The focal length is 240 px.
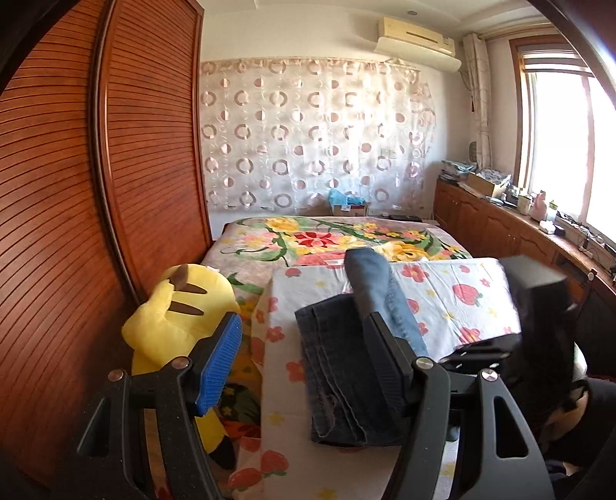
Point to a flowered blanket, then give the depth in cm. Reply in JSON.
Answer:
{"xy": [327, 239], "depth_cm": 126.1}

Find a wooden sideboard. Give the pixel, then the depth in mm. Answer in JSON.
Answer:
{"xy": [501, 231], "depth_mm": 1280}

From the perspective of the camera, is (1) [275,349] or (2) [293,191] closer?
(1) [275,349]

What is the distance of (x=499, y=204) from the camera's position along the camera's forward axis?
1.34m

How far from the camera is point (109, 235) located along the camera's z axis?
0.50m

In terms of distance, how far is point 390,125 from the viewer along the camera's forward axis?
1.83 metres

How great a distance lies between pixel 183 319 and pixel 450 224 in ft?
7.46

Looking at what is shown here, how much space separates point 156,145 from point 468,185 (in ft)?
7.35

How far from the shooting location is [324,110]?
1.77m

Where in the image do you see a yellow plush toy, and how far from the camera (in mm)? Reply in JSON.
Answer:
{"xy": [181, 315], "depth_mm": 485}

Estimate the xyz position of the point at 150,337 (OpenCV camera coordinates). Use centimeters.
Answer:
(-29.3, 15.4, 37.5)

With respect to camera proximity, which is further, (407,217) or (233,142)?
(407,217)

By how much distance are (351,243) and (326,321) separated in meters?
0.95

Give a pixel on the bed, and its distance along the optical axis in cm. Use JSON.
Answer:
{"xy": [333, 277], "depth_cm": 48.3}

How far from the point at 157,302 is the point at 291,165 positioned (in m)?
1.82

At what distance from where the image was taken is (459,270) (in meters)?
0.49

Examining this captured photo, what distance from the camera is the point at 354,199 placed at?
6.930 feet

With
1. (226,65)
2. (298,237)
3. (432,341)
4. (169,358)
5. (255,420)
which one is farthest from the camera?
(226,65)

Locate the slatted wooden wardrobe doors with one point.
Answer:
(77, 192)

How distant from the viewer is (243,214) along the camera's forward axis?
7.198 feet

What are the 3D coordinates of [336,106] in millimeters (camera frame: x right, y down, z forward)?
(304, -1327, 1761)

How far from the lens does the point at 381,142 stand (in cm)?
190.8

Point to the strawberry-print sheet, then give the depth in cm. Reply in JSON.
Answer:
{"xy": [462, 304], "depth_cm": 38.9}
